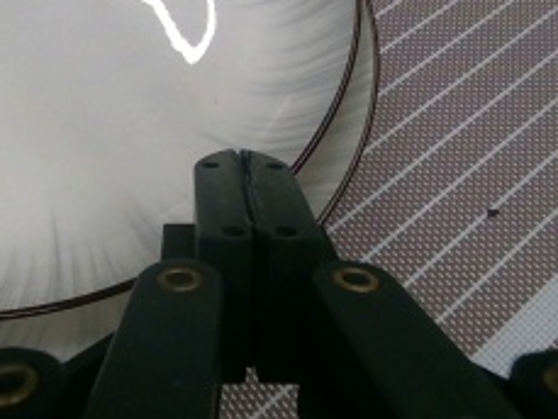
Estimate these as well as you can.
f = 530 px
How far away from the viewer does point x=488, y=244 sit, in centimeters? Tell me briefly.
16.8 centimetres or so.
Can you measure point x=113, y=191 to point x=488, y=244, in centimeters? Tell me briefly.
Around 11.3 centimetres.
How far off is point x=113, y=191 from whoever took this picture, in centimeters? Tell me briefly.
Estimated at 15.5 centimetres.
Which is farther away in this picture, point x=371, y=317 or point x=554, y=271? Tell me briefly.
Point x=554, y=271 is further away.
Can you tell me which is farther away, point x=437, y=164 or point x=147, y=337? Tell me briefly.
My answer is point x=437, y=164.
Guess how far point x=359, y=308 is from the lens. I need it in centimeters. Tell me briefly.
Maybe 7.0 centimetres.
